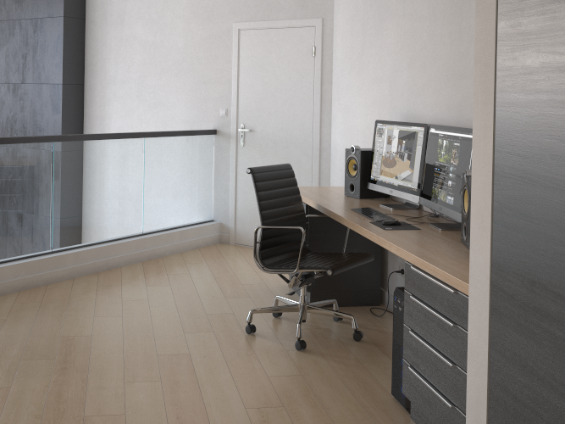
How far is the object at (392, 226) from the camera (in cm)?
399.1
